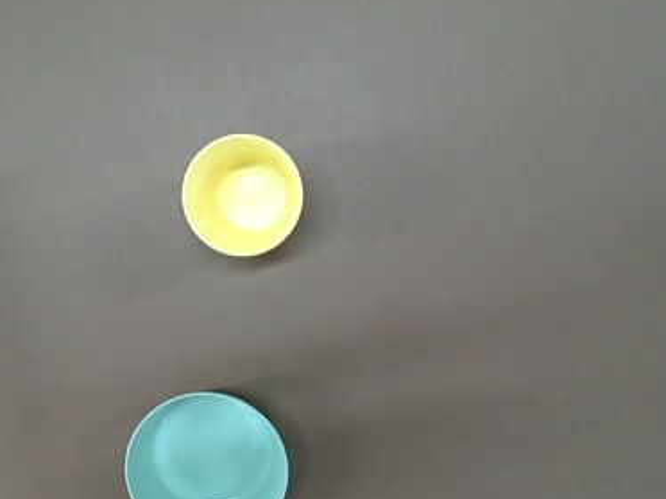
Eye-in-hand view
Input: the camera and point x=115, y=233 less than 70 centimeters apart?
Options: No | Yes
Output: Yes
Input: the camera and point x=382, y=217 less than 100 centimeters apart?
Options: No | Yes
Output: Yes
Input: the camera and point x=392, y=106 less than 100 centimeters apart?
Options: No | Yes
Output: Yes
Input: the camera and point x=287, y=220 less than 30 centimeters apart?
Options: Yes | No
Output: No
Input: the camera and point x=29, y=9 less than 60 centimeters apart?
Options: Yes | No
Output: Yes
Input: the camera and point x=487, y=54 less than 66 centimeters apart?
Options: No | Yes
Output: Yes
